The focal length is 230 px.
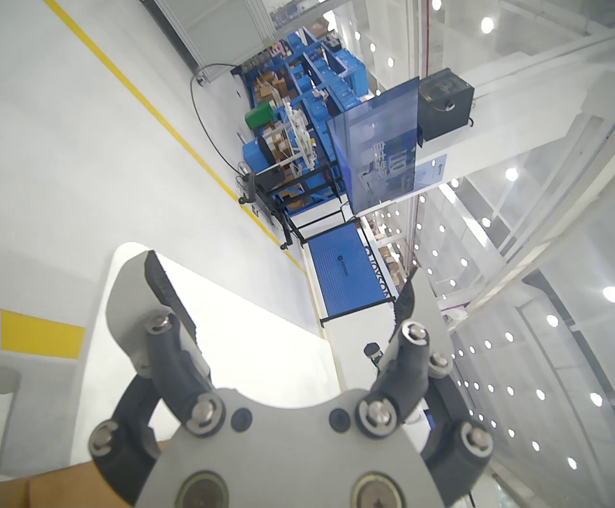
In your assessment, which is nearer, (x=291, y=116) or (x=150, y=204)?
(x=150, y=204)

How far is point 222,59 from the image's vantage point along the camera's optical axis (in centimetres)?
233.3

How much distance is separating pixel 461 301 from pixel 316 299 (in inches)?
148.29

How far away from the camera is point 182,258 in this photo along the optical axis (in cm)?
125.0

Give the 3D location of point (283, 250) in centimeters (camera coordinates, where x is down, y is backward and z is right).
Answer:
(-9.6, -311.7, -13.4)

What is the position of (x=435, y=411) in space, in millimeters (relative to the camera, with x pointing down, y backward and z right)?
(52, -75, 49)

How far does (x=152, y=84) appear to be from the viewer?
5.090 feet

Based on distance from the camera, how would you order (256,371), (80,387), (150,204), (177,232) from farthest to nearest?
(177,232) → (150,204) → (256,371) → (80,387)

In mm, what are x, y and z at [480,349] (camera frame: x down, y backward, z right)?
(2278, -5523, 4696)

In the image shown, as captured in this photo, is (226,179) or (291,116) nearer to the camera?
(226,179)

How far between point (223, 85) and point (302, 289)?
3.24 meters

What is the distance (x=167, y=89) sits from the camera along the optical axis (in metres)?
1.74

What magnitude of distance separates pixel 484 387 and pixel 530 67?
6.56 meters

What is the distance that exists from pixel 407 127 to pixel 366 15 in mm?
5306

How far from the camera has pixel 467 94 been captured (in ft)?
8.33

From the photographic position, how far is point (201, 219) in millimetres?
1551

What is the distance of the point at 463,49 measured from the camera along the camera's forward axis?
3.65 m

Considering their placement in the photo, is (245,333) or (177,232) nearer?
(245,333)

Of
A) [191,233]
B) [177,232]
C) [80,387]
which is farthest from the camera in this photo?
[191,233]

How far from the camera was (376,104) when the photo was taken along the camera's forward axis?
183.4 cm

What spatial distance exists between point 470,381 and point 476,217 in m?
4.51

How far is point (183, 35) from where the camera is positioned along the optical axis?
6.831ft

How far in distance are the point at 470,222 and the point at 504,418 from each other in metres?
4.57
